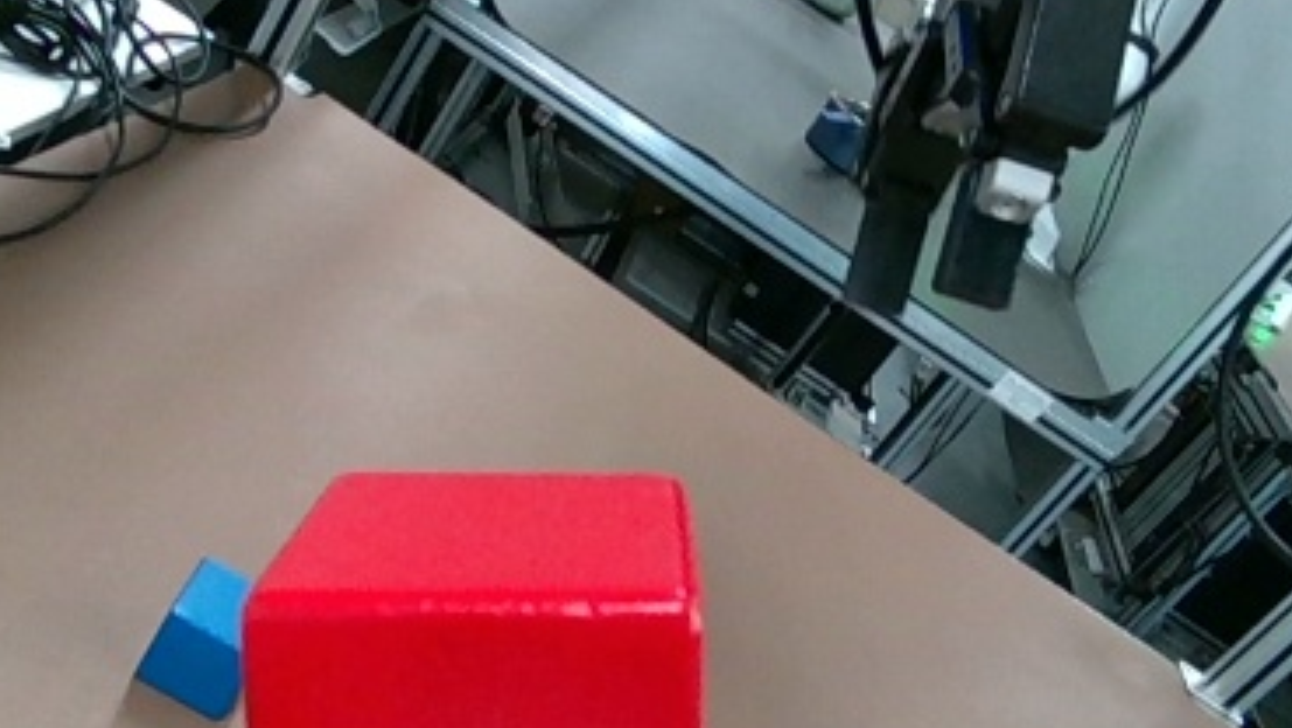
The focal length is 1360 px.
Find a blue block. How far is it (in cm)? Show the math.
Location: (187, 659)
Edge pixels: (179, 698), (245, 578)
Size in the image = sqrt((245 - 179)**2 + (698 - 578)**2) = 137 px
Actual size ~ 6.7 cm
Distance from the camera = focal length * actual size / size in the image = 1360 * 6.7 / 137 = 66.5 cm
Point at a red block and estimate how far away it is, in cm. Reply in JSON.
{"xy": [474, 649], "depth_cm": 14.5}
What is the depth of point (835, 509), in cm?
129.6
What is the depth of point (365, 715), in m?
0.146
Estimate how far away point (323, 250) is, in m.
1.150
